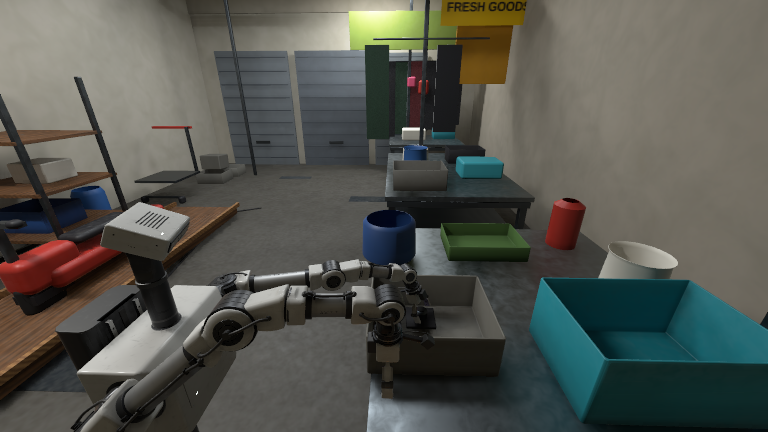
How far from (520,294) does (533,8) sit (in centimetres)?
447.9

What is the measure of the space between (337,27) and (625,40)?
5954mm

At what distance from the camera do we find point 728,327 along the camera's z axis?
1.035 m

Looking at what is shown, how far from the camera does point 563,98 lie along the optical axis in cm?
343.8

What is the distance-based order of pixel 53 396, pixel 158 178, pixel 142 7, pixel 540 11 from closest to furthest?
pixel 53 396 → pixel 540 11 → pixel 158 178 → pixel 142 7

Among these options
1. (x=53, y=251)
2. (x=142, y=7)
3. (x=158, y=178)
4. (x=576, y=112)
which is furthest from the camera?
(x=142, y=7)

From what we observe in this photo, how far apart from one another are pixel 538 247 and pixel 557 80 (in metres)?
2.636

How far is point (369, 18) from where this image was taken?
576.4 cm

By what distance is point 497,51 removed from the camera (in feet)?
15.543

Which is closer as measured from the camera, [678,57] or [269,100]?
[678,57]

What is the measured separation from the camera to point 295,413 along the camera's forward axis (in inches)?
71.60

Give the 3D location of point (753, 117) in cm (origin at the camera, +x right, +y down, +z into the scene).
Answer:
(200.2, -53.4, 162.4)

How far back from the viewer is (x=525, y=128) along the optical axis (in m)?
4.417

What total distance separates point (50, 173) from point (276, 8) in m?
5.505

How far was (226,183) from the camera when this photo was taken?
6322 millimetres

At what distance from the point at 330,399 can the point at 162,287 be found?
151.9 centimetres

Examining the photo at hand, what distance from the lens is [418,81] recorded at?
245.62 inches

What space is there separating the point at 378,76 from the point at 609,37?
250.3cm

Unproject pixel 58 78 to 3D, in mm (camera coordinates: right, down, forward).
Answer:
(-4489, -1896, 4133)

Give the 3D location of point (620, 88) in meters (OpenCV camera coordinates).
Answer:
(2.034, -1.096, 2.577)

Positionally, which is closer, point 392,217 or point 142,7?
point 392,217

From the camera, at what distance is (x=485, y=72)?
191.23 inches

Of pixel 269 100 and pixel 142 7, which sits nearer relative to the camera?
pixel 142 7
